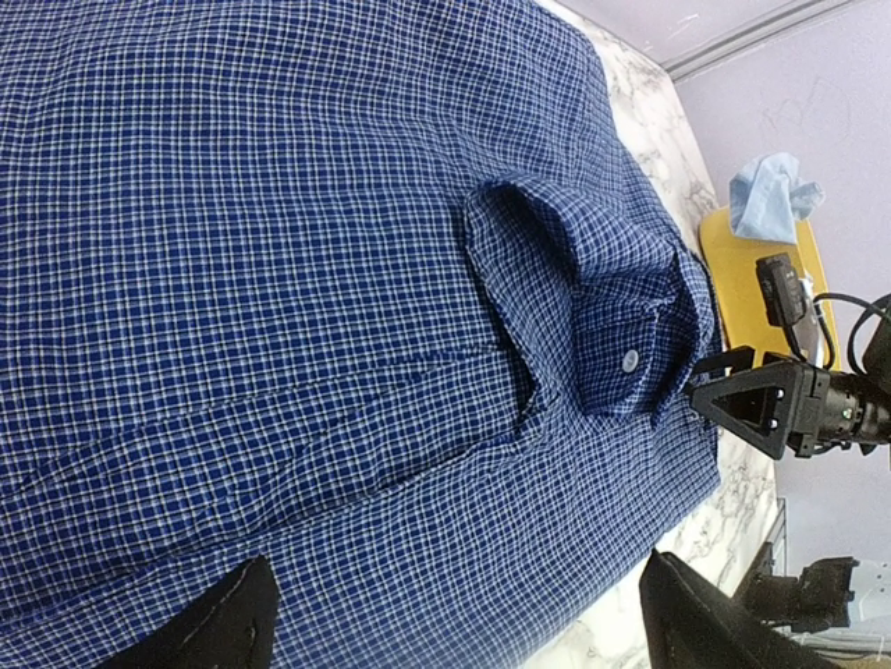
**Would a straight-line move of 7.6cm from the gripper's fingertips be too short to reach the shirt at (357, 307)? Return a boolean.**
True

**In the photo, is the white button at (632, 358) right or left of the shirt at (357, 307)?**
right

